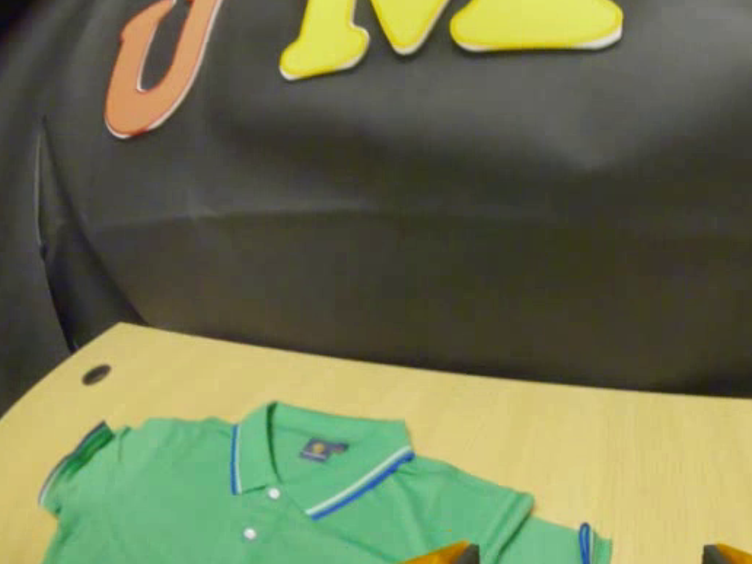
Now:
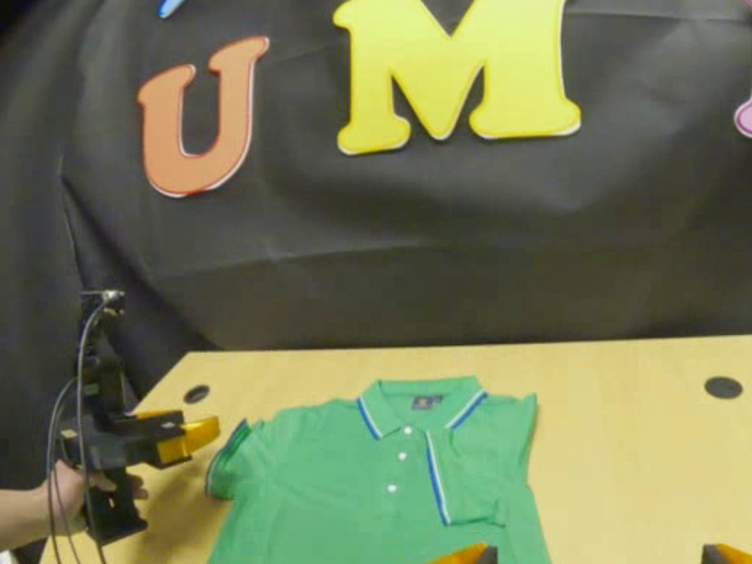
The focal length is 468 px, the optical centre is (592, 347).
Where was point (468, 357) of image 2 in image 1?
[411, 389]
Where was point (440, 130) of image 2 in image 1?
[408, 40]
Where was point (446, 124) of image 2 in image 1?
[417, 32]
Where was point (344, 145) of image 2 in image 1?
[286, 67]
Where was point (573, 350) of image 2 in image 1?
[572, 399]
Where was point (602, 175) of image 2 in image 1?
[652, 114]
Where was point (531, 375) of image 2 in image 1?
[497, 432]
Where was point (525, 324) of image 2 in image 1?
[505, 348]
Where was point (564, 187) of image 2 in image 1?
[584, 129]
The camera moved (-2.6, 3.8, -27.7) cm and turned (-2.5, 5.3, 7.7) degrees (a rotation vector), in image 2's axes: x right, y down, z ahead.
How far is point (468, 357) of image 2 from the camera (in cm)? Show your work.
In image 1: (411, 389)
Lens distortion: too large to triangulate
Depth: about 71.7 cm
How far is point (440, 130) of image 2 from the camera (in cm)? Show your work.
In image 1: (408, 40)
Lens distortion: too large to triangulate
Depth: about 56.0 cm
